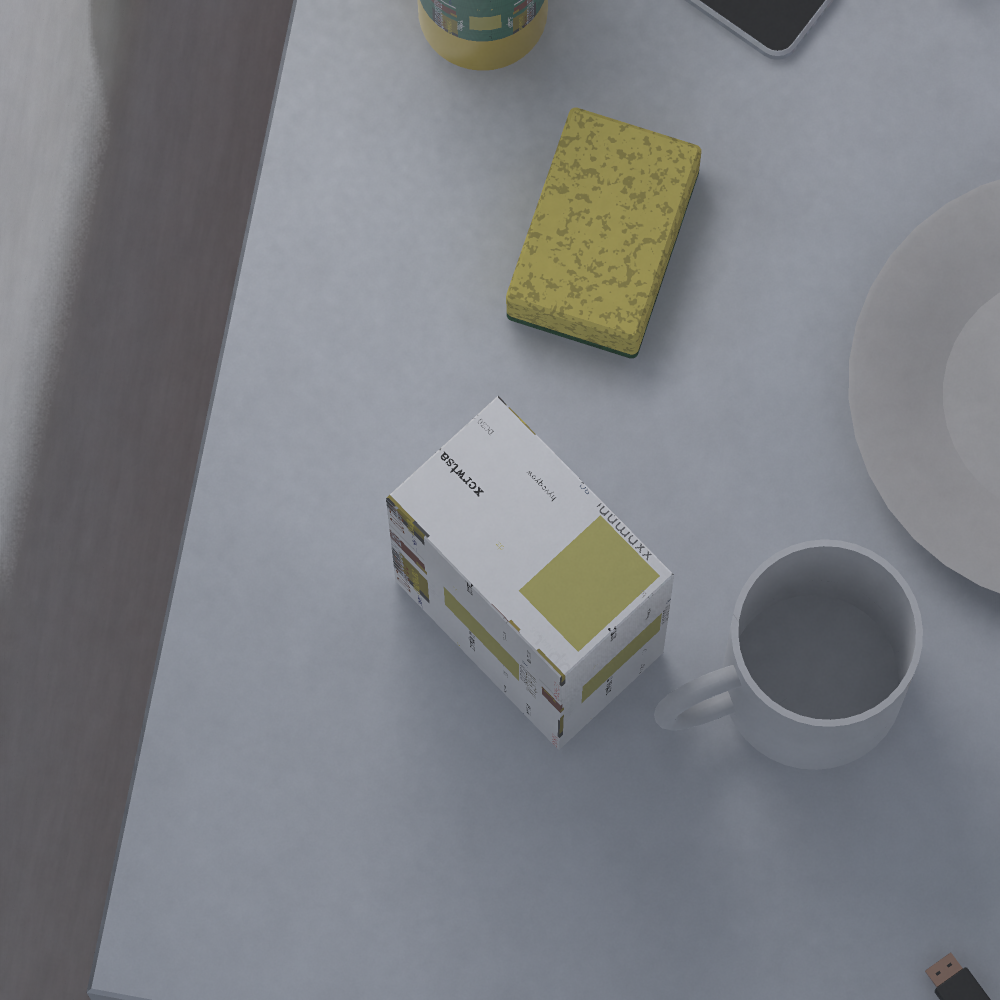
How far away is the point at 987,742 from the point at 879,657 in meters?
0.06

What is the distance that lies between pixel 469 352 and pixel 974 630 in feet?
0.85

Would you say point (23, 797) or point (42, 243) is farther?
point (23, 797)

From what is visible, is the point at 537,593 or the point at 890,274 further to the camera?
the point at 890,274

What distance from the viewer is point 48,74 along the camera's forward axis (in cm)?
197.0

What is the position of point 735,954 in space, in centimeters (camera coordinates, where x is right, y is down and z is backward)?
(10.3, 20.0, -205.1)

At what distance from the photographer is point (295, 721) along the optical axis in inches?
81.78

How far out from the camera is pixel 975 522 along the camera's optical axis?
6.846 feet

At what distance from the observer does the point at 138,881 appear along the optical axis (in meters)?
2.06

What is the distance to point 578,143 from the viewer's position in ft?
6.91

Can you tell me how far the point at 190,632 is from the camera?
2087 millimetres

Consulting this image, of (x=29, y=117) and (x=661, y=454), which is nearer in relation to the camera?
(x=29, y=117)

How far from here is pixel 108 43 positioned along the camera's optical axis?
83.55 inches

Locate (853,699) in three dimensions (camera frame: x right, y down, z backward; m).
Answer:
(0.157, 0.089, -2.074)

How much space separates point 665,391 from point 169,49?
366mm

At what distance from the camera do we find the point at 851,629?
6.831ft
